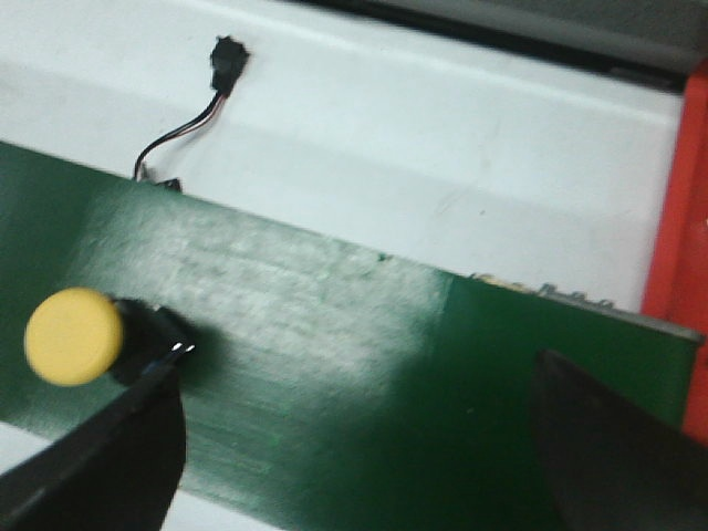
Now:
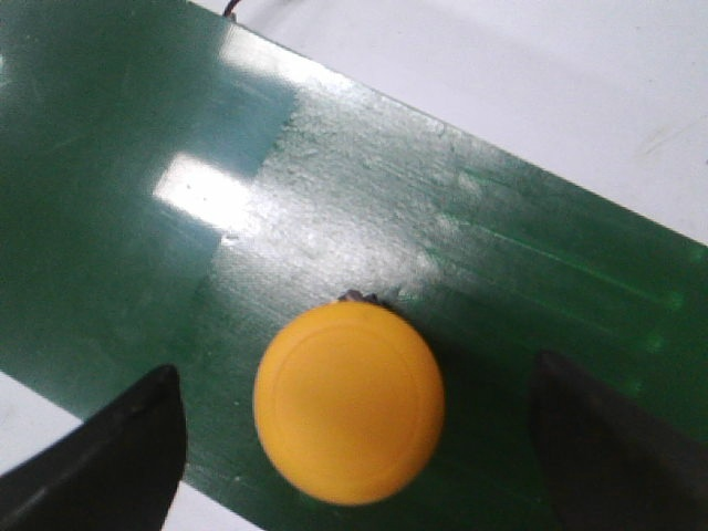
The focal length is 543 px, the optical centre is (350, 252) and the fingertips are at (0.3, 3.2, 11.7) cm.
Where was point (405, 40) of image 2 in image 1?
[268, 162]
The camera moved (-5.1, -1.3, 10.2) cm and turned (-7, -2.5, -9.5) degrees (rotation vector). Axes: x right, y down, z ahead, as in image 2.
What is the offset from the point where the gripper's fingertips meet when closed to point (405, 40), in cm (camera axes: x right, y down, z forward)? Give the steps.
Match in image 1: (268, 162)
Lens distortion: small
With the camera's turn undone = (268, 162) rotated by (7, 2.5, 9.5) degrees = (312, 82)
Parallax in x = 312 − 405 = -93 px
Pixels from centre = 312 − 350 = -38 px
Depth = (focal length × move right − pixels from centre × move ahead) / parallax = (543 × (-5.1) − (-38) × 10.2) / (-93) = (-2769.3 − (-387.6)) / (-93) = -2381.7 / (-93) = 25.6 cm
Right of the camera = (x − centre x) × depth / focal length = (405 − 350) × 25.6 / 543 = 2.6 cm
Down from the camera = (y − centre y) × depth / focal length = (40 − 252) × 25.6 / 543 = -10.0 cm
Offset = (right, down, depth) − fingertips = (2.6, -10.0, 25.6) − (0.3, 3.2, 11.7) = (2.3, -13.2, 13.9) cm
Between the fingers? no
